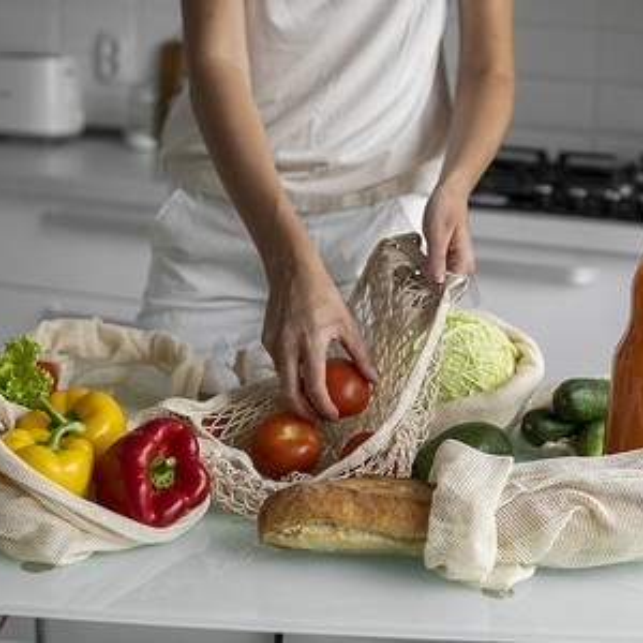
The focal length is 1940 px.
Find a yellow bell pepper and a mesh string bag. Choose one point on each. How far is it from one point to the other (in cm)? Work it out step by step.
Yellow bell pepper: at (82, 412), depth ≈ 155.9 cm
Mesh string bag: at (389, 410), depth ≈ 158.4 cm
Gap in the image plane ≈ 24.7 cm
Depth gap = 158.4 - 155.9 = 2.5 cm
Total distance = √(gap in the image plane² + depth gap²) = √(24.7² + 2.5²) = 24.8 cm
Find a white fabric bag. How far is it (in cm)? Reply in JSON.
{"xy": [11, 496], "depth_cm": 146.5}
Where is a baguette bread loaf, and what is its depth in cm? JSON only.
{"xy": [348, 515], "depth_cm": 146.4}
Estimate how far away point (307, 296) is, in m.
1.622
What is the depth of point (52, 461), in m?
1.480
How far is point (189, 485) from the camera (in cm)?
152.3
